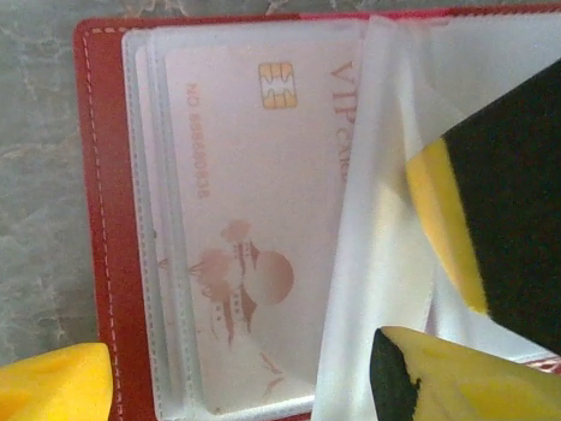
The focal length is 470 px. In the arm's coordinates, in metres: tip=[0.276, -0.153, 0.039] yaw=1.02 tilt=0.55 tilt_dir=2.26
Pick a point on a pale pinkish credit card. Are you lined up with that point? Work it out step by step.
Pale pinkish credit card: at (252, 213)
Spot straight below the gripper: (226, 331)
Gap right in the image ~ 0.007 m
Gap up in the image ~ 0.028 m
Image right, in the arm's axes = (cos(yaw), sin(yaw)) = (cos(1.02), sin(1.02)) = (0.523, 0.852)
Image up, in the arm's axes = (-sin(yaw), cos(yaw)) = (-0.852, 0.523)
Move = gap right * image right + gap up * image up = 0.007 * (0.523, 0.852) + 0.028 * (-0.852, 0.523) = (-0.020, 0.021) m
Target = tip + move = (0.276, -0.153) + (-0.020, 0.021) = (0.256, -0.132) m
Distance to move = sqrt((-0.020)**2 + 0.021**2) = 0.029 m
Lined up (within 0.02 m)? 0.029 >= 0.02, so no
